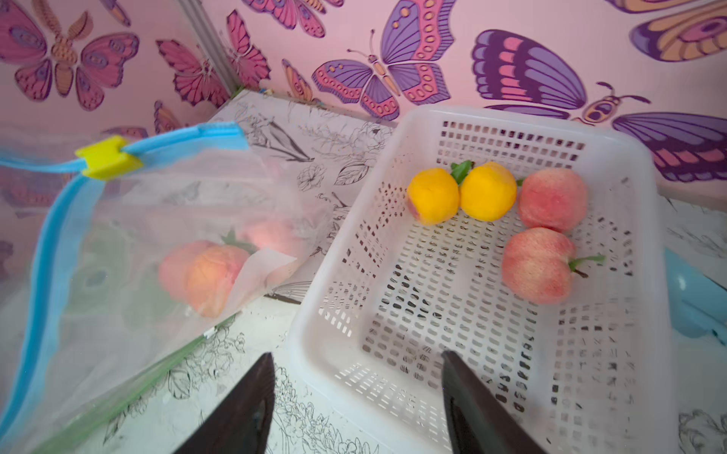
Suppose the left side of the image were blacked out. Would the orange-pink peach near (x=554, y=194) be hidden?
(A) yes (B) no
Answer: B
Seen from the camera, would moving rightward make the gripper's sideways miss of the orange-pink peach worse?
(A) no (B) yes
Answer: A
